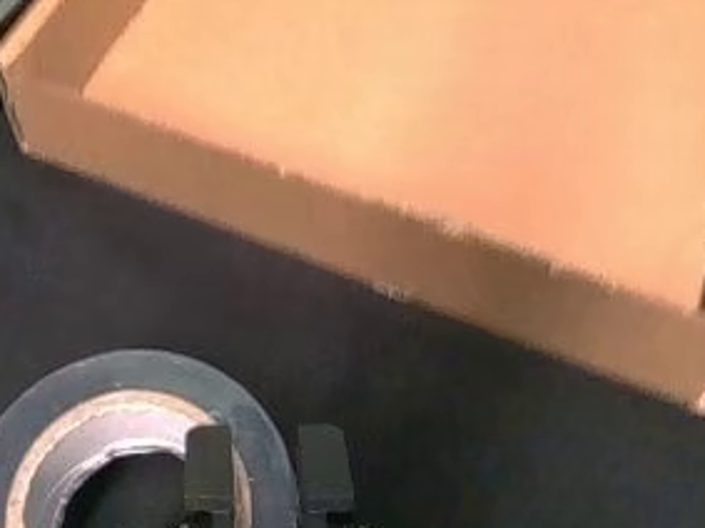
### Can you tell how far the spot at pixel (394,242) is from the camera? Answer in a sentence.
From the lens, the spot at pixel (394,242) is about 246 millimetres away.

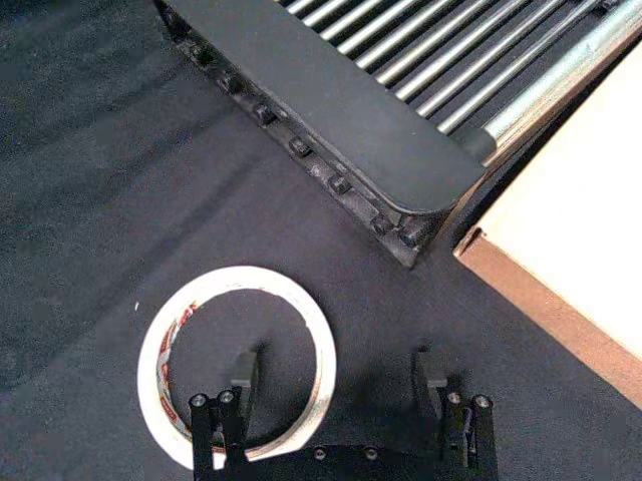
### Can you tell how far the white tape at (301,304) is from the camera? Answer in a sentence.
From the lens, the white tape at (301,304) is about 191 millimetres away.

